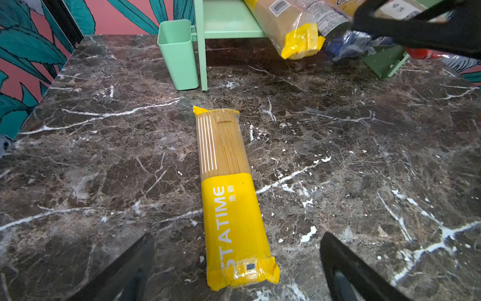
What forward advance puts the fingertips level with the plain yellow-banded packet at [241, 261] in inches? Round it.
2 inches
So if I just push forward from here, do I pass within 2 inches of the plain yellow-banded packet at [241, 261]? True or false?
false
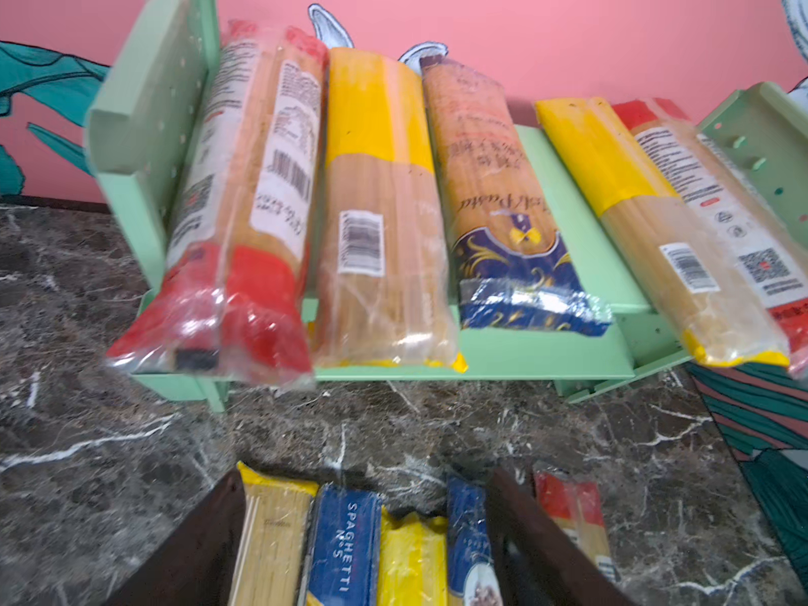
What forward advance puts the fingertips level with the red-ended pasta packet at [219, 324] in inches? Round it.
2 inches
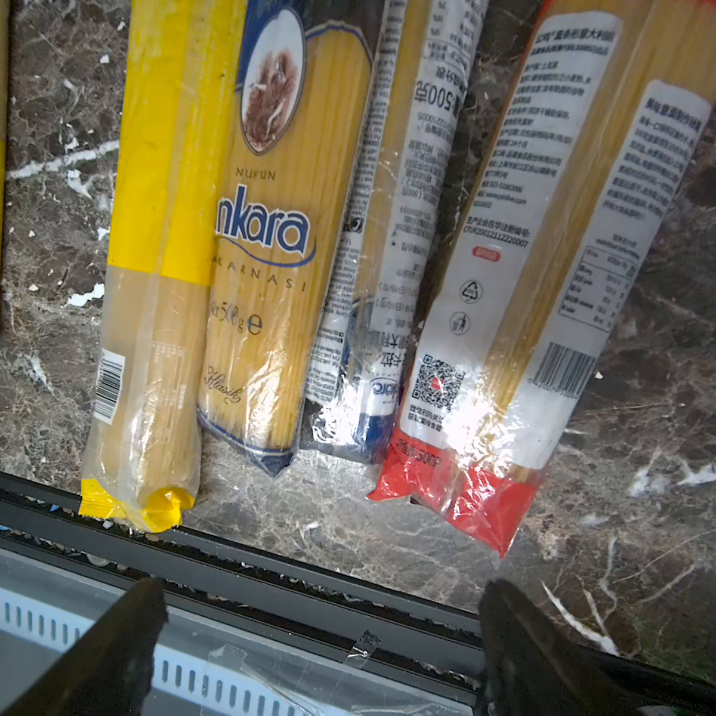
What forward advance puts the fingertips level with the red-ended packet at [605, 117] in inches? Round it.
5 inches
